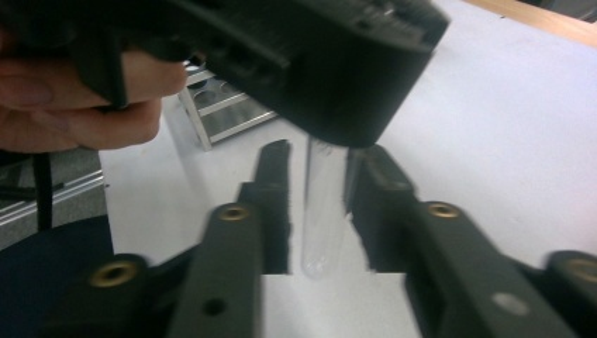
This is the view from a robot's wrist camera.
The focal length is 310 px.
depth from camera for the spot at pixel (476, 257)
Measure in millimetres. 55 mm
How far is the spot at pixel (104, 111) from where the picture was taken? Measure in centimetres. 12.6 cm
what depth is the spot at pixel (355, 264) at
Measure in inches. 7.6 in
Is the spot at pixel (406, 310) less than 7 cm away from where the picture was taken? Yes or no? no
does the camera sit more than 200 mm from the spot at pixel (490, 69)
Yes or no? yes
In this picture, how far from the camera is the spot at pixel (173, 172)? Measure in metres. 0.259 m
